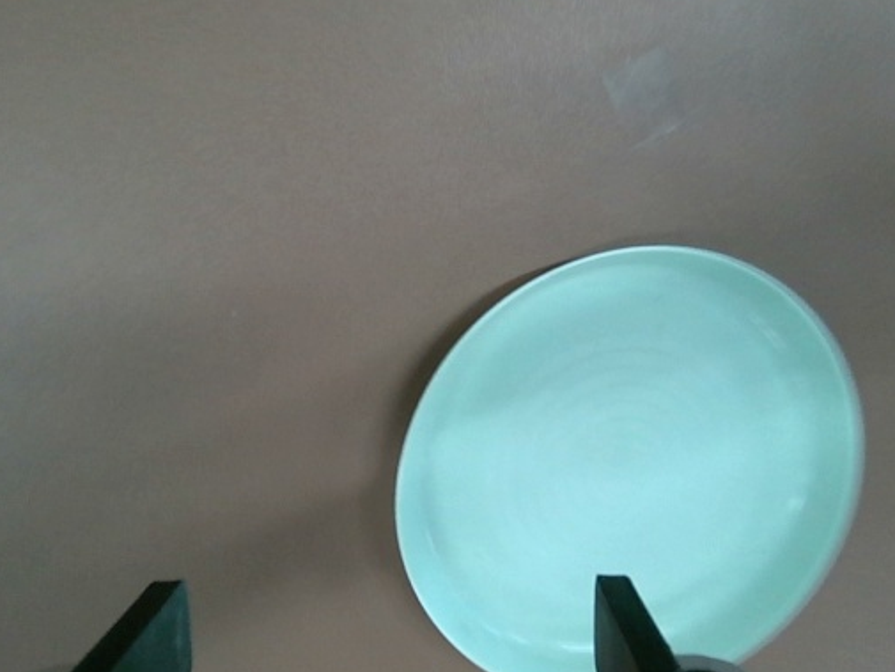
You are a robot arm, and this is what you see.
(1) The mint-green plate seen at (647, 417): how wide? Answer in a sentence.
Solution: The real-world width of the mint-green plate seen at (647, 417) is close to 7.4 in.
